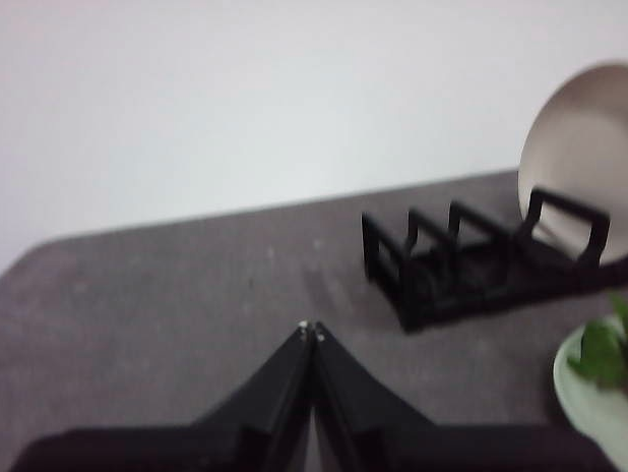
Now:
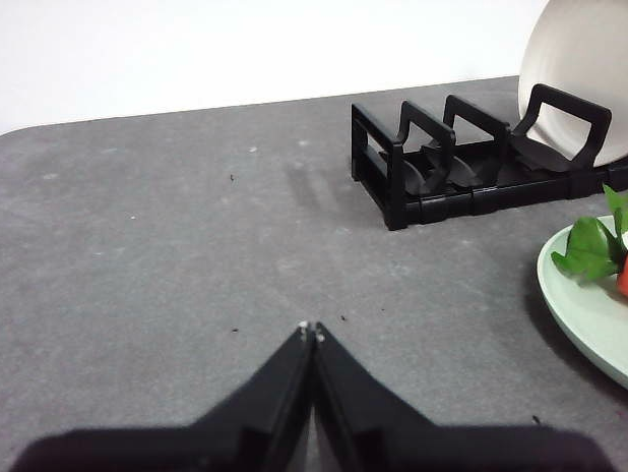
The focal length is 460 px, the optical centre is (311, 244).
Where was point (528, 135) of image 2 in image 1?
[533, 235]
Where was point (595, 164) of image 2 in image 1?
[601, 264]
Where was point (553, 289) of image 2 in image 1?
[571, 396]
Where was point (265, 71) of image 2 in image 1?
[280, 178]
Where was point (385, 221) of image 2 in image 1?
[401, 325]
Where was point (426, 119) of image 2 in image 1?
[432, 226]
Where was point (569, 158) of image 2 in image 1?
[574, 258]
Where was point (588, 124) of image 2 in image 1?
[589, 224]
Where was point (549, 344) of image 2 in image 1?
hidden
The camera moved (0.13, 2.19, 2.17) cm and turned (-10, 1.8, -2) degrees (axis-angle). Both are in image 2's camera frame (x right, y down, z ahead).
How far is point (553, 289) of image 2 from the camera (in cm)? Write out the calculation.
Same point in image 1: (571, 396)
Lens distortion: small
With the camera's turn undone = (571, 396) rotated by (10, -1.8, 2) degrees = (538, 317)
Shift in y = 317 - 289 = 28 px
Pixels from centre = 317 - 244 = 73 px
Depth = (focal length · move down - pixels from centre · move ahead) / shift = (460 · 2.19 - 73 · 2.17) / 28 = (1007.4 - 158.41) / 28 = 848.99 / 28 = 30.3 cm
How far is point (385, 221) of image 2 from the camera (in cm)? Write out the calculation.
Same point in image 1: (401, 325)
Lens distortion: small
With the camera's turn undone = (401, 325) rotated by (10, -1.8, 2) degrees = (383, 246)
Shift in y = 246 - 221 = 25 px
Pixels from centre = 246 - 244 = 2 px
Depth = (focal length · move down - pixels from centre · move ahead) / shift = (460 · 2.19 - 2 · 2.17) / 25 = (1007.4 - 4.34) / 25 = 1003.06 / 25 = 40.1 cm
